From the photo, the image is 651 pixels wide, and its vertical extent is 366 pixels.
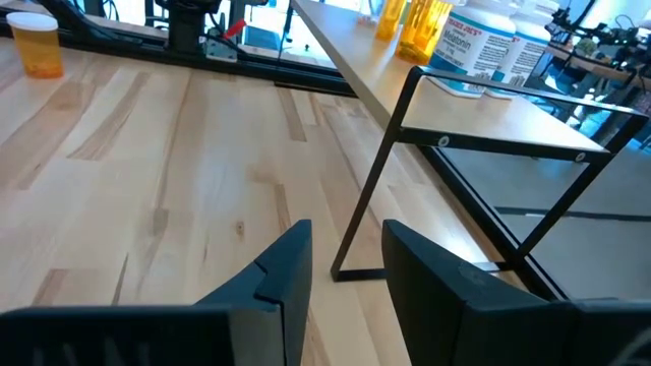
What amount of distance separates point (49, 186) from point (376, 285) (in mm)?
291

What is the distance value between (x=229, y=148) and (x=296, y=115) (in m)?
0.147

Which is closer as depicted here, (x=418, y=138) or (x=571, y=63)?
(x=418, y=138)

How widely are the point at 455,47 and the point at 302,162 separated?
8.26 inches

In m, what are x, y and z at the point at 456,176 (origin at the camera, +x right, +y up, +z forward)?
(0.174, 0.008, 0.434)

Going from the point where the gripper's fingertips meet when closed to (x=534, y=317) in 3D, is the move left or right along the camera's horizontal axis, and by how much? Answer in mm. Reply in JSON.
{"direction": "right", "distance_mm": 16}

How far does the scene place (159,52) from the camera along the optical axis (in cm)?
52.7

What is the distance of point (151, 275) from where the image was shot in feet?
0.786

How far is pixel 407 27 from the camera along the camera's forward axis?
13.52 inches

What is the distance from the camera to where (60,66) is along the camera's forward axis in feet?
1.394

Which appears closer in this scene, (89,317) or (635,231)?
(89,317)

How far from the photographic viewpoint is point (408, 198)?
40.0cm

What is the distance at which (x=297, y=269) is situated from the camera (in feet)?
0.243

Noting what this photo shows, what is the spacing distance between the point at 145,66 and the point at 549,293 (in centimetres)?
59.7

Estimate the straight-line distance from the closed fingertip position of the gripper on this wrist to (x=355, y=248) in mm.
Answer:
209

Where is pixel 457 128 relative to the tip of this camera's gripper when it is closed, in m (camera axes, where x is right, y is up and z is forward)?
(0.076, 0.054, 0.106)

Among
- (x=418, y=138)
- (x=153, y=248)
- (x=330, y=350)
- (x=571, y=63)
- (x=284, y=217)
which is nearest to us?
(x=418, y=138)

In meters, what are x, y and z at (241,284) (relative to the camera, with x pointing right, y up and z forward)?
(-0.016, -0.020, 0.066)

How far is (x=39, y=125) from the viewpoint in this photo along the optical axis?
1.113ft

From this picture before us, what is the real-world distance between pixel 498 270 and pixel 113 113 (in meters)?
0.461

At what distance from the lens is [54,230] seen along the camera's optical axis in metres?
0.249

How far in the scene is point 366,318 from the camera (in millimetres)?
255

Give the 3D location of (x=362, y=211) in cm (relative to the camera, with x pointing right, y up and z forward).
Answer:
(2.7, -2.0, 23.3)

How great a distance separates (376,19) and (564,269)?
6.222ft

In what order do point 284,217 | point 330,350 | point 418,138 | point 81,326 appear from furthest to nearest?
point 284,217, point 330,350, point 418,138, point 81,326

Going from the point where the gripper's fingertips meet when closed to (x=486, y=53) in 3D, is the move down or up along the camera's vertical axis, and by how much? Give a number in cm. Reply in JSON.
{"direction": "up", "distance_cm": 11.9}

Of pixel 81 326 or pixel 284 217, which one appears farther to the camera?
pixel 284 217
